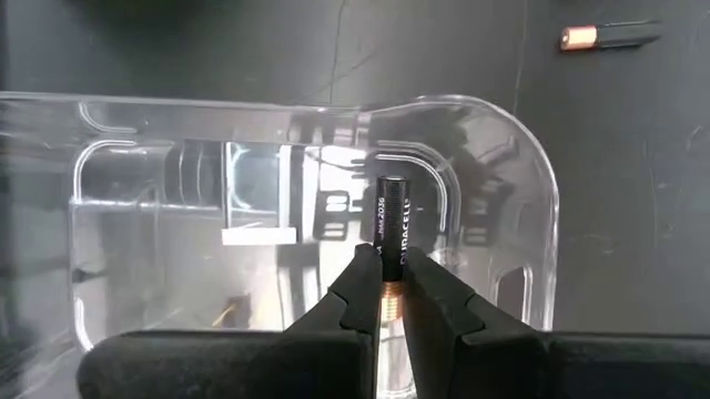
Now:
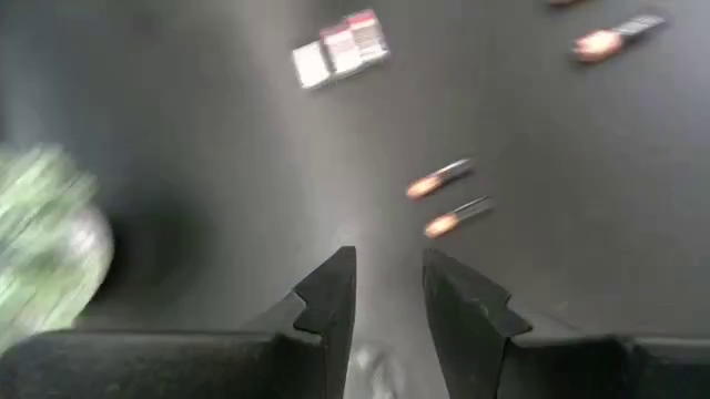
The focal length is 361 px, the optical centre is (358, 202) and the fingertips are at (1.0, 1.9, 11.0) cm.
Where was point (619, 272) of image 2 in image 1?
out of view
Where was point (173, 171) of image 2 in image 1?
out of view
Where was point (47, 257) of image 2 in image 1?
out of view
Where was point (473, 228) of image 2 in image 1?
[617, 57]
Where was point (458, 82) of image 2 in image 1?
out of view
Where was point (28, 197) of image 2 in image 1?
out of view
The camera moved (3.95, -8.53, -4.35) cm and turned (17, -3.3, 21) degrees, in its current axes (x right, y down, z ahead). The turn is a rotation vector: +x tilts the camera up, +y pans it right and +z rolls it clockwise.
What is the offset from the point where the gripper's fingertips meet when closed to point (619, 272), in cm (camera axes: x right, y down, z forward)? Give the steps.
Match in image 1: out of view, so can't triangulate
Depth ≈ 22.9 cm
Right of the camera ≈ 16.8 cm
Down from the camera ≈ 4.5 cm
From the fingertips = (right, down, depth) - fingertips = (16.8, 4.5, 22.9) - (1.0, 1.9, 11.0) = (15.8, 2.6, 11.9) cm
Between the fingers? no
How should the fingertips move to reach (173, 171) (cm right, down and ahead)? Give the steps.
Match in image 1: out of view, so can't triangulate
Depth ≈ 29.4 cm
Right of the camera ≈ -15.2 cm
Down from the camera ≈ -2.6 cm
From the fingertips = (right, down, depth) - fingertips = (-15.2, -2.6, 29.4) - (1.0, 1.9, 11.0) = (-16.2, -4.5, 18.4) cm
Between the fingers? no
